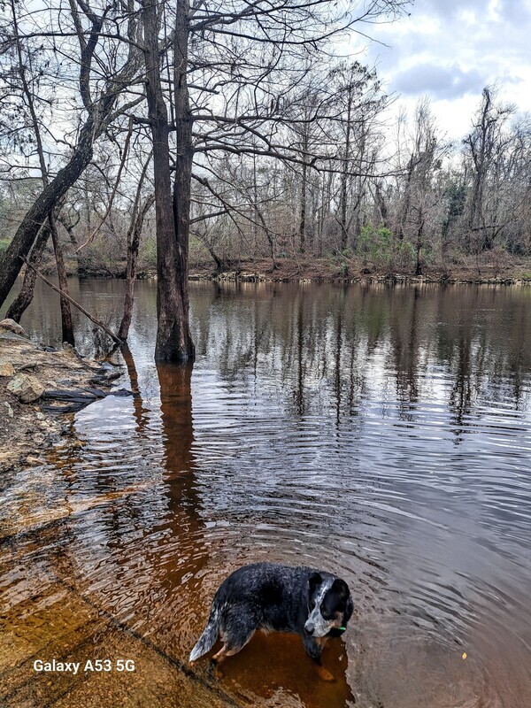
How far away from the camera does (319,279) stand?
140 ft

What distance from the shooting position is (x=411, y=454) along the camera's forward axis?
6.27m

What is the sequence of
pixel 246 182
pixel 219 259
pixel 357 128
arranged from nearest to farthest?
pixel 357 128
pixel 246 182
pixel 219 259

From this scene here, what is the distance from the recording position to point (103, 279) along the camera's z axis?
150 feet

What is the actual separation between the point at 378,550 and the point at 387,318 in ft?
57.9

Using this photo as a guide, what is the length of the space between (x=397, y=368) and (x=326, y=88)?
6.81 m

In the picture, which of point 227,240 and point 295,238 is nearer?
point 295,238

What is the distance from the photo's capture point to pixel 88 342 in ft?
50.4

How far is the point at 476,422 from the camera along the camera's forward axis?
7590mm

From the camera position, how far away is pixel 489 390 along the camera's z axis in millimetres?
9477

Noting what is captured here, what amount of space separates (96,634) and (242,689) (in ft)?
3.42

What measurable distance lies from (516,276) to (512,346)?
1252 inches

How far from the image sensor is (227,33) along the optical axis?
310 inches

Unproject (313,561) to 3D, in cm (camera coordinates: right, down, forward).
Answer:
(42, 181, 379)

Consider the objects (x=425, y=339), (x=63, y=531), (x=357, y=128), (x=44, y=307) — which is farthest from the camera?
(x=44, y=307)

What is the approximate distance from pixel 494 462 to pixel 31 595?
5.67m

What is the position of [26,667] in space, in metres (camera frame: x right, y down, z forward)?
(-1.44, 1.90, 2.62)

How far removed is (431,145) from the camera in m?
42.8

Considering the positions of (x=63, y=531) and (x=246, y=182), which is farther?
(x=246, y=182)

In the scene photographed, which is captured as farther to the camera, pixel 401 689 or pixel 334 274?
pixel 334 274

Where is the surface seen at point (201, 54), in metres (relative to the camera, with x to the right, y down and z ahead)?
(-1.45, -6.76, 9.77)

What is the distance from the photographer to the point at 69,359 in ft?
36.5

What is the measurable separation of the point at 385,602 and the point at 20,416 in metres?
6.02
